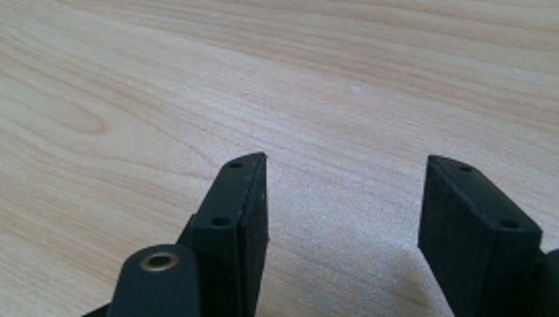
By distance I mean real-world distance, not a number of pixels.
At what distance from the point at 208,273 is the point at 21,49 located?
152 millimetres

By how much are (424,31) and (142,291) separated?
13.7 centimetres

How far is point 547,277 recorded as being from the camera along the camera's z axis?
2.54 inches

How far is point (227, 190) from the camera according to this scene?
87 millimetres

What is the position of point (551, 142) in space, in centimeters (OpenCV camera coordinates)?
(8.3, -0.5, 12.8)

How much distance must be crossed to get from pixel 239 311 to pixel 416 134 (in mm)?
85

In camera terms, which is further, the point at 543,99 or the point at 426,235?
the point at 543,99

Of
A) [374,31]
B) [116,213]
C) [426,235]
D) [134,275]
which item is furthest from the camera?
[374,31]

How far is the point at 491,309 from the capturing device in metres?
0.073

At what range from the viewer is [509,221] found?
0.232ft

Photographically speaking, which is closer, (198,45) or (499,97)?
(499,97)

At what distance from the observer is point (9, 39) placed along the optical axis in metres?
0.185

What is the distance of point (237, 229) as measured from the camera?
75 mm

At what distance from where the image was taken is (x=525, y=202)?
0.391 ft

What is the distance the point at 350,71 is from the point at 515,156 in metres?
0.061

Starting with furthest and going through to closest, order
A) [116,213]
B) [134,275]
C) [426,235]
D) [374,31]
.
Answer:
[374,31]
[116,213]
[426,235]
[134,275]

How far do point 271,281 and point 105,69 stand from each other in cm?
10.4

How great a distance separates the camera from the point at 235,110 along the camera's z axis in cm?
15.0

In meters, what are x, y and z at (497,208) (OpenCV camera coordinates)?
(0.039, 0.009, 0.074)

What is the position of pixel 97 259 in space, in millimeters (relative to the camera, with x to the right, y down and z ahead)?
(-52, 29, 127)

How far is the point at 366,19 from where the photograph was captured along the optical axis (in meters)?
0.166

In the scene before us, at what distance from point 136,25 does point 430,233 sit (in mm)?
142

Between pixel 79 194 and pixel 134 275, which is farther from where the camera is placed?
pixel 79 194
